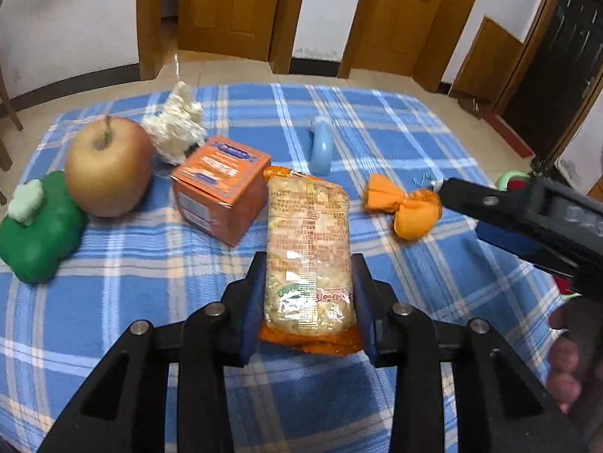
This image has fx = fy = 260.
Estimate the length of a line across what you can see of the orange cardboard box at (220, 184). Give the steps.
Real span ≈ 6.0 cm
Edge pixels: (196, 227), (243, 144)
Apparent span = √((243 − 196)² + (227 − 144)²) = 95 px
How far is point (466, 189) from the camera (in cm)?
12.5
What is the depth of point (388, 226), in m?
0.198
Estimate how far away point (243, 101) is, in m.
0.275
